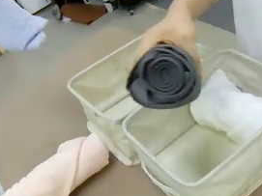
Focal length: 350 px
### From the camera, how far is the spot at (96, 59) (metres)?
It's 1.11 metres away.

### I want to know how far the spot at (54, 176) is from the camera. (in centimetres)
Depth: 68 centimetres.

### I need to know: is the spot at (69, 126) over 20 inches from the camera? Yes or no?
yes

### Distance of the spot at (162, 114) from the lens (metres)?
Depth: 0.70 metres.

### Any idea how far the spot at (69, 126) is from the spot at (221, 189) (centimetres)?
50 centimetres or so.

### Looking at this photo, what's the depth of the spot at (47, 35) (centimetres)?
The depth is 363 centimetres.

